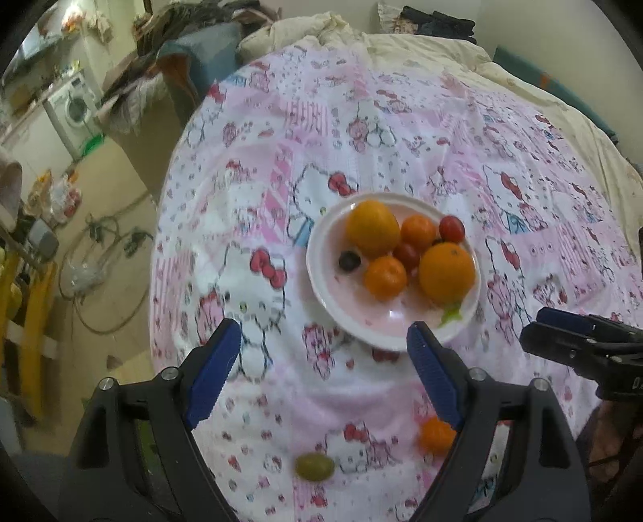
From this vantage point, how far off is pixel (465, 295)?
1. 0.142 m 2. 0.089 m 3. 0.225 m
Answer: 3. 0.225 m
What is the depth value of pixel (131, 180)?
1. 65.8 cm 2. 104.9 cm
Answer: 2. 104.9 cm
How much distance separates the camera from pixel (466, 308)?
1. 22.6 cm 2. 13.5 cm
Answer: 1. 22.6 cm
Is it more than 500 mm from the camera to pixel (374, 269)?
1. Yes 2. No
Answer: 2. No
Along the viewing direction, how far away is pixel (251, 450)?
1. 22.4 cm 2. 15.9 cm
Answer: 2. 15.9 cm
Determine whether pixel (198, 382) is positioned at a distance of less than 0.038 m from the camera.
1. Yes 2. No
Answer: 2. No
